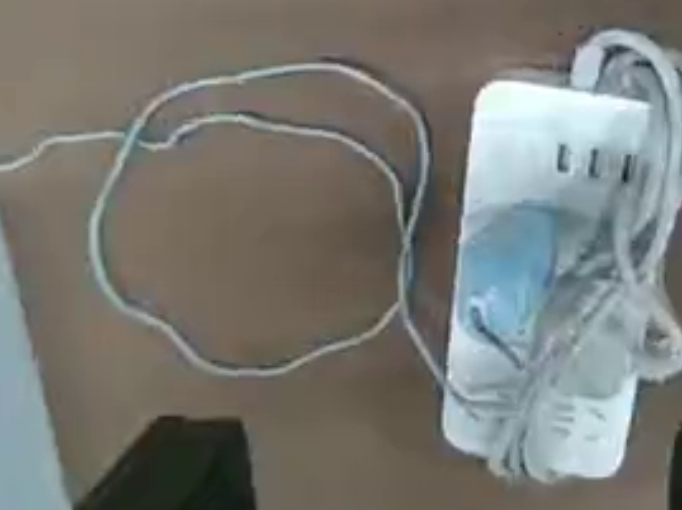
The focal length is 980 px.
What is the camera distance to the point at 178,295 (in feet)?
1.582

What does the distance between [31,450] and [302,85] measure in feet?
0.696

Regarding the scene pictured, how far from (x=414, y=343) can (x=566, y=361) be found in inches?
3.63

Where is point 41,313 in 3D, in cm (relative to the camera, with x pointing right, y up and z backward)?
(-13.5, -2.5, -49.4)

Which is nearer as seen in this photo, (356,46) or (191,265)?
(356,46)

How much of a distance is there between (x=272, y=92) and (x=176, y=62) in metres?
0.042

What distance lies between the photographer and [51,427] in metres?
0.520

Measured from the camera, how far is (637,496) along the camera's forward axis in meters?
0.509

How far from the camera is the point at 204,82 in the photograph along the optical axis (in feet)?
1.430

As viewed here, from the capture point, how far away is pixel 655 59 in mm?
371

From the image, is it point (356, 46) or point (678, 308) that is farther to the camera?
point (678, 308)

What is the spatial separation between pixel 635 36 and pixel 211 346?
0.811ft

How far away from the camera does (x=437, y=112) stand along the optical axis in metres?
0.432

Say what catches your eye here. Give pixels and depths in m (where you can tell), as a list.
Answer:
- thin wire [229,211]
- shorter strip [548,272]: 0.404 m

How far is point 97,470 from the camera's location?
52.8cm

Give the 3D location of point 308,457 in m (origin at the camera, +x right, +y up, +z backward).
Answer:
(-0.014, -0.100, -0.515)

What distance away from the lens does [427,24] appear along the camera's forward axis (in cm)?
41.5
